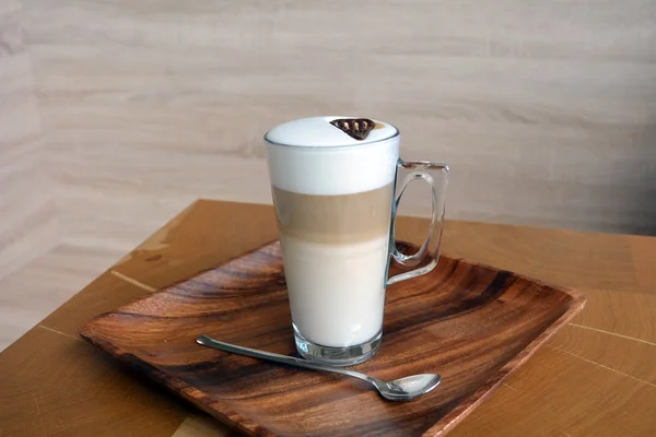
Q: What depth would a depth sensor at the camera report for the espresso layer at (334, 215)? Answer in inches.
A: 25.2
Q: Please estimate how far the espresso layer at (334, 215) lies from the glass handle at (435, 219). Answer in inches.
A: 3.5
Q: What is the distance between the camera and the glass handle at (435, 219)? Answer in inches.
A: 27.5
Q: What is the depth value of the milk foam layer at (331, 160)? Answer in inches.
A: 24.5
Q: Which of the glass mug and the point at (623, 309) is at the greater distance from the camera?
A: point at (623, 309)
